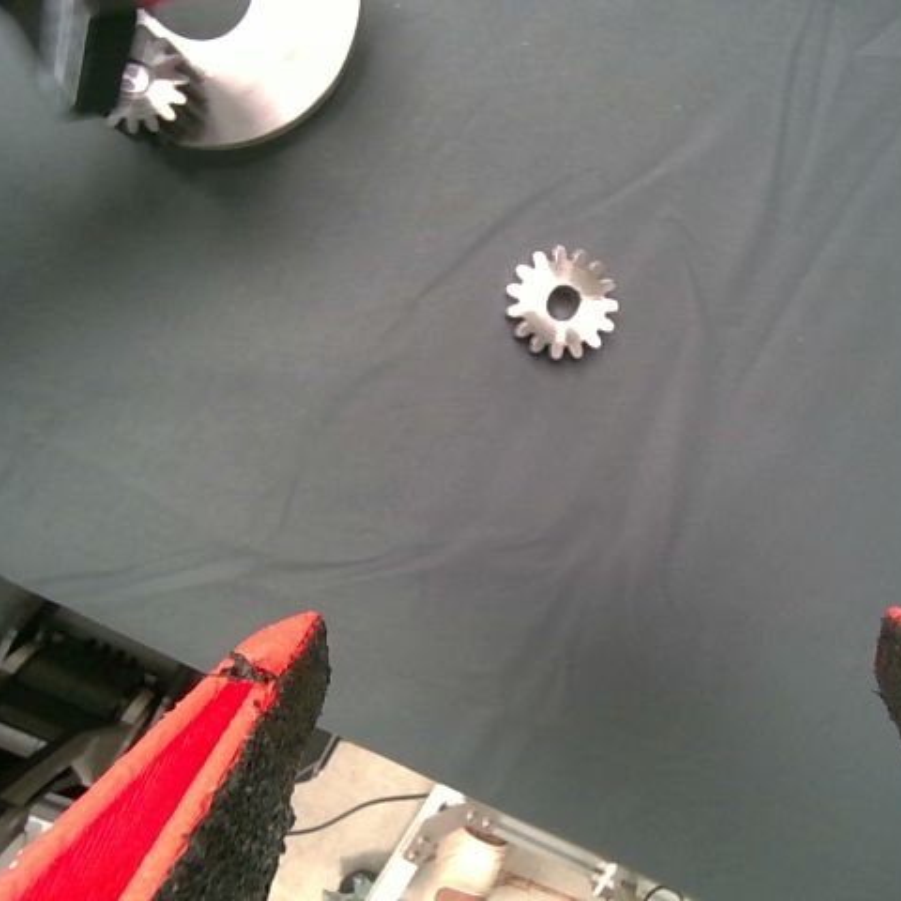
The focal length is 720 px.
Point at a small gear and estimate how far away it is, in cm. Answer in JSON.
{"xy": [569, 276], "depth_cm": 32.6}
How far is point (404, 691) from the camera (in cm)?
36.8
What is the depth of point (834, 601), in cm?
39.1
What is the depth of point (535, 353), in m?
0.355
